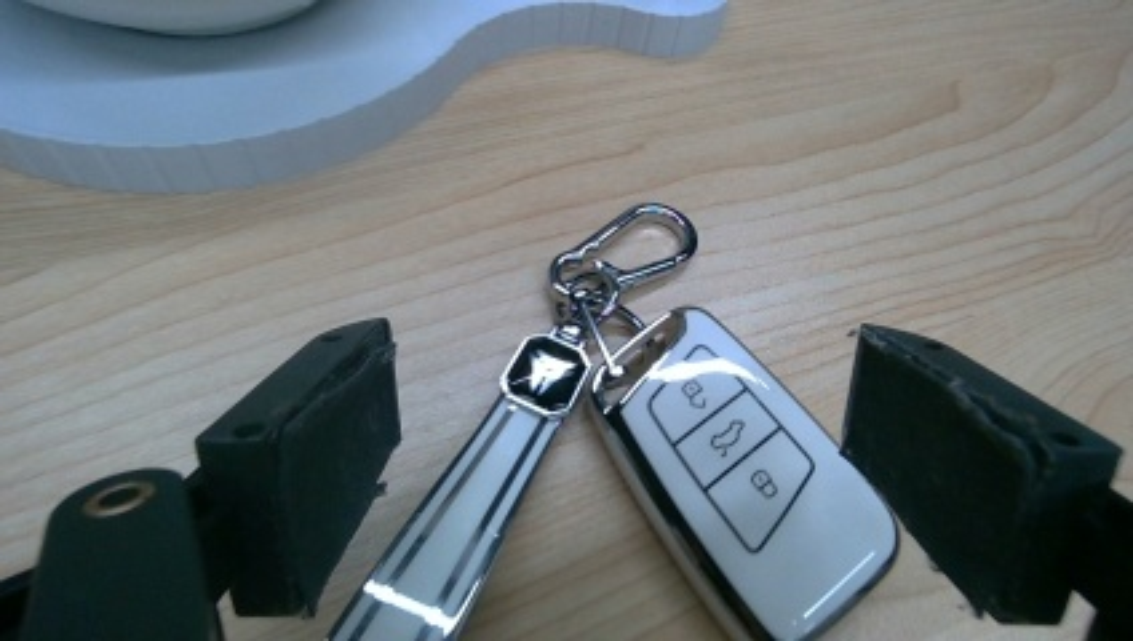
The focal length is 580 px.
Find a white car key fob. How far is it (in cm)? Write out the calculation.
Location: (768, 514)
Endpoints: (664, 535), (810, 418)
Size in the image = sqrt((810 - 664)^2 + (535 - 418)^2) = 187 px
Physical size: about 3.6 cm
Distance = focal length * physical size / size in the image = 580 * 3.6 / 187 = 11.2 cm
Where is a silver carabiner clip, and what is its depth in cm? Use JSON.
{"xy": [581, 268], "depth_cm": 14.8}
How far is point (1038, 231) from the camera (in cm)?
18.1
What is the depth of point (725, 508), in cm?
10.4
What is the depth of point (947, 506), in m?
0.071
